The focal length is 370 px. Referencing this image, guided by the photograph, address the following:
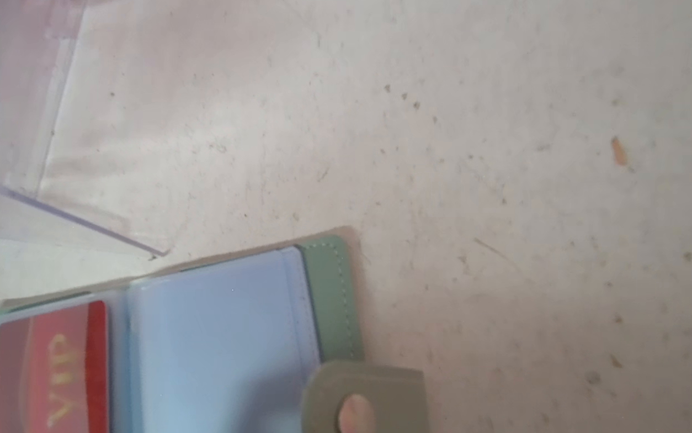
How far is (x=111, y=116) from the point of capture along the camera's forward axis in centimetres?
14.9

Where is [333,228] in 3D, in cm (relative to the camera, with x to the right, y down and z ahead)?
(-0.5, 0.4, 12.1)

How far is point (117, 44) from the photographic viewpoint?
161 mm

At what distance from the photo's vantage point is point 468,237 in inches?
4.53

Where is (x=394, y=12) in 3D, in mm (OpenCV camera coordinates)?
(14, -64, 141)

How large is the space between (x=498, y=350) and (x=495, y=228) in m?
0.03

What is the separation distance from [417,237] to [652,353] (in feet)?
0.19

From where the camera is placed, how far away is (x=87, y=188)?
0.14 metres

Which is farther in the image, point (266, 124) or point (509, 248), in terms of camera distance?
point (266, 124)

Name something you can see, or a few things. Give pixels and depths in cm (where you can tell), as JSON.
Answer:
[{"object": "snap-button strap", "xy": [370, 421]}, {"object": "pale blue sleeve", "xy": [225, 362], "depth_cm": 11.3}]

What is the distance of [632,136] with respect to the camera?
0.12 meters

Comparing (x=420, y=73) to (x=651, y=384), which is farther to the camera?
(x=420, y=73)

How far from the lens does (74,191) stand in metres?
0.14

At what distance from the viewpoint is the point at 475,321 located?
10.8 cm

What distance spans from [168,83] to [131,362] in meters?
0.11

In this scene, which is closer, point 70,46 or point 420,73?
point 420,73

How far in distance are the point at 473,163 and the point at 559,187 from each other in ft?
0.07

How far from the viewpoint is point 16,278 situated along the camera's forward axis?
0.13 m
